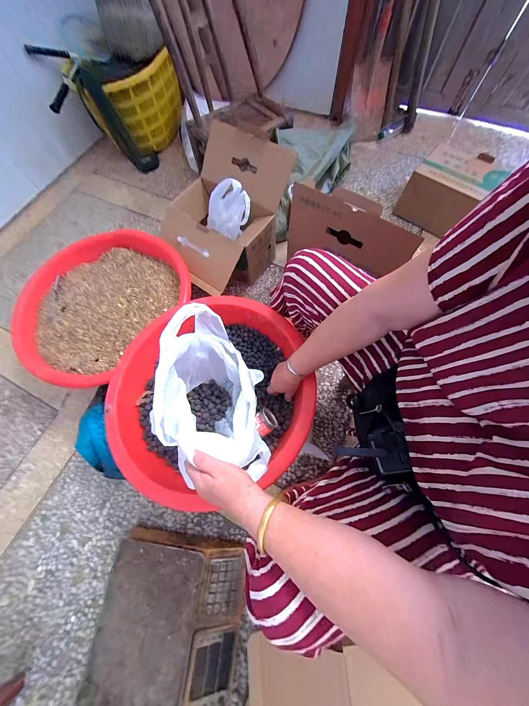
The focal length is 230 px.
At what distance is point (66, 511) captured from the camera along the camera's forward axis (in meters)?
0.75

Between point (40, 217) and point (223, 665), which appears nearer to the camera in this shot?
point (223, 665)

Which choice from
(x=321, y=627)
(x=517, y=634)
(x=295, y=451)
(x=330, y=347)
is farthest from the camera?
(x=295, y=451)

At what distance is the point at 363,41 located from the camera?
1.01 m

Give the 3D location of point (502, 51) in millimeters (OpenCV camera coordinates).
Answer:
(1081, -1370, 1051)

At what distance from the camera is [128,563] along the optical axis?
23.93 inches

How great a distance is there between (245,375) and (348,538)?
33.4 centimetres

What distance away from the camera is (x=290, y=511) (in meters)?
0.28

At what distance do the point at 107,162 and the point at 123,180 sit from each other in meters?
0.16

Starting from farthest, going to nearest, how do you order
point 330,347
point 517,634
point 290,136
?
point 290,136 > point 330,347 > point 517,634

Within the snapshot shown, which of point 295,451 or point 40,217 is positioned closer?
point 295,451

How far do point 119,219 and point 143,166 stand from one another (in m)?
0.46

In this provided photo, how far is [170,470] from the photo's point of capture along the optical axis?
1.849ft

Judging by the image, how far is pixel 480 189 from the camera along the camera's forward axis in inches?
34.09

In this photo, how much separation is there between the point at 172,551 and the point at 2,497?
2.198 feet

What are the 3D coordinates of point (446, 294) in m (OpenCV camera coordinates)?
(0.195, -0.063, 0.248)

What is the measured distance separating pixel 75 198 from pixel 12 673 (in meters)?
1.94

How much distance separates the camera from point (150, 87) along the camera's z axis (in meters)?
1.24

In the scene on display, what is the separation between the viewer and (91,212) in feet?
4.23

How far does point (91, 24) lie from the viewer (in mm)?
1272

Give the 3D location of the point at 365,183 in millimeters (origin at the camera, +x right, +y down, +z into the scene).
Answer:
(521, -876, 1194)

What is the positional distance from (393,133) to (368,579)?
1.90 meters

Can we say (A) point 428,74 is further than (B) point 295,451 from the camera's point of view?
Yes
